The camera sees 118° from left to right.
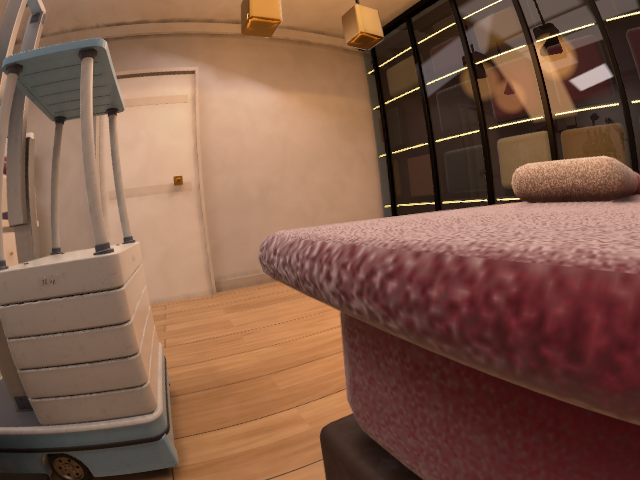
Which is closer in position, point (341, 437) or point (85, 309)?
point (341, 437)

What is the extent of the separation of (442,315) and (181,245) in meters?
2.701

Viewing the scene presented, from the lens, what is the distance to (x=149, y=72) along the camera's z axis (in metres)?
2.240

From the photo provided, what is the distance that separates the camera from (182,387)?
109.8 centimetres

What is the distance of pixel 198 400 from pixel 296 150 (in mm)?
2606

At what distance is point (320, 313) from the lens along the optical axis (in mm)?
1940

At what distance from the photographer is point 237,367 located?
1279mm

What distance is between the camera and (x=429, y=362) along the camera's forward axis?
280mm

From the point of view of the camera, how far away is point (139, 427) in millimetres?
564

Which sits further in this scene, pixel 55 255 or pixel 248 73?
pixel 248 73

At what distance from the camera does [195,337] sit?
1655mm

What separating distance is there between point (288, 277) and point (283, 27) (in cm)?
353.8

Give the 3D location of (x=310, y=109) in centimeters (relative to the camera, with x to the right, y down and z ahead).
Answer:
(-10.3, -141.2, 315.0)

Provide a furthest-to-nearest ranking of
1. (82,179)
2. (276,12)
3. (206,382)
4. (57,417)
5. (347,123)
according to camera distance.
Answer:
(347,123) > (82,179) > (276,12) > (206,382) > (57,417)

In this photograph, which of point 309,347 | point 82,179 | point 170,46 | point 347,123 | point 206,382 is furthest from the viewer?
point 347,123

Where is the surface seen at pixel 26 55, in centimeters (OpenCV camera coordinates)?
(-71.1, -44.7, 40.8)

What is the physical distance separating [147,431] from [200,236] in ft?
7.201

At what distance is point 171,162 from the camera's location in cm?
245.4

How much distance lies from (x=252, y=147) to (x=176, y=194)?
87.6cm

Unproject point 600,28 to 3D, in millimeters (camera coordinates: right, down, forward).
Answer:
(1793, -1352, 1049)

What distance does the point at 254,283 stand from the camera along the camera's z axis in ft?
9.491

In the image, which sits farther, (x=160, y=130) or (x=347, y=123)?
(x=347, y=123)

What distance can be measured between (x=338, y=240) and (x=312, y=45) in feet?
11.855
